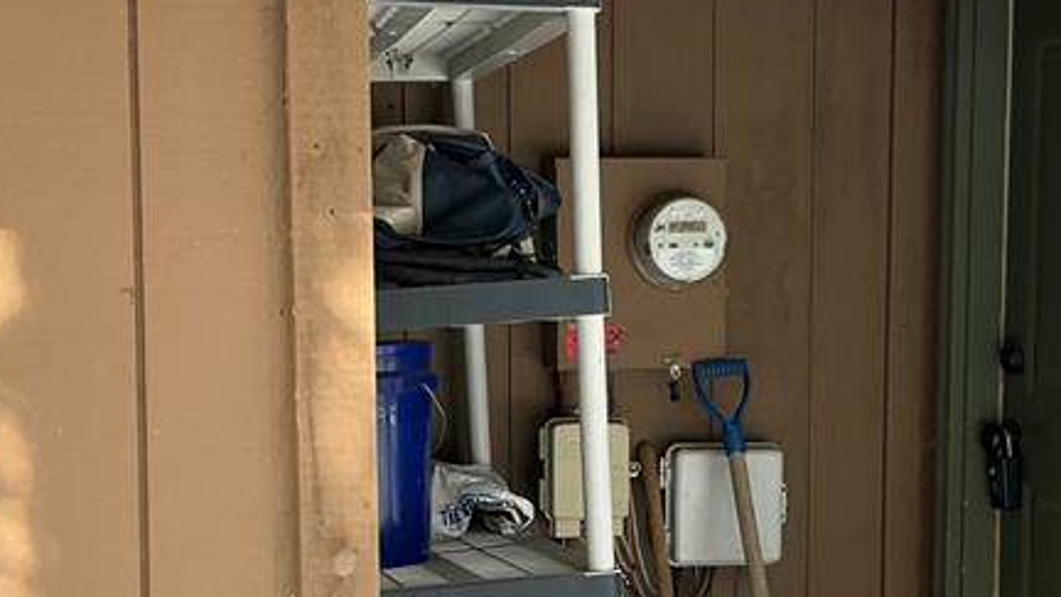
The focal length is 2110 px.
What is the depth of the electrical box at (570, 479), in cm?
404.1
